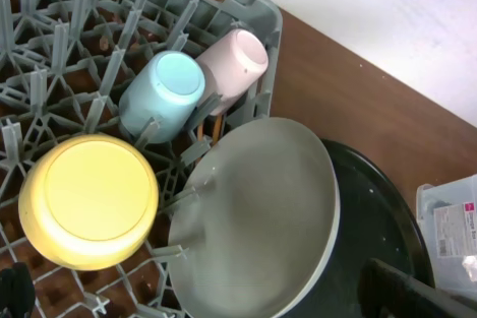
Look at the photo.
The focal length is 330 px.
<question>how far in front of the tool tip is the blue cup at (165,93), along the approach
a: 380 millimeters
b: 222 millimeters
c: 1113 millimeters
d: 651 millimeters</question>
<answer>b: 222 millimeters</answer>
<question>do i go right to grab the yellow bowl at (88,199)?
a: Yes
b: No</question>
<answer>b: No</answer>
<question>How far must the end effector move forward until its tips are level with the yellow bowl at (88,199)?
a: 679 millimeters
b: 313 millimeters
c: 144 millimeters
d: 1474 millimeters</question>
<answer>c: 144 millimeters</answer>
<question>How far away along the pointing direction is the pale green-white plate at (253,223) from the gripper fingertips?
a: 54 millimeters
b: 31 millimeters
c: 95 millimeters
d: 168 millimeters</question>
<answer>d: 168 millimeters</answer>
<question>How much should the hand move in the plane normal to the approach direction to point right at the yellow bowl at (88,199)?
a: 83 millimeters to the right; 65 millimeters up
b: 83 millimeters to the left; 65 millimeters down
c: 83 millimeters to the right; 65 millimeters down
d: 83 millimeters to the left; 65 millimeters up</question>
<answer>b: 83 millimeters to the left; 65 millimeters down</answer>
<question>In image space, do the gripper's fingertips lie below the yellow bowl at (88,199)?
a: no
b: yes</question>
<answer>b: yes</answer>
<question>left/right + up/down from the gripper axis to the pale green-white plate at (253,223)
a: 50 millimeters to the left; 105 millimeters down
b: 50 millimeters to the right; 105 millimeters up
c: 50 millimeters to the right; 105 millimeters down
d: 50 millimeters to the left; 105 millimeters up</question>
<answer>c: 50 millimeters to the right; 105 millimeters down</answer>
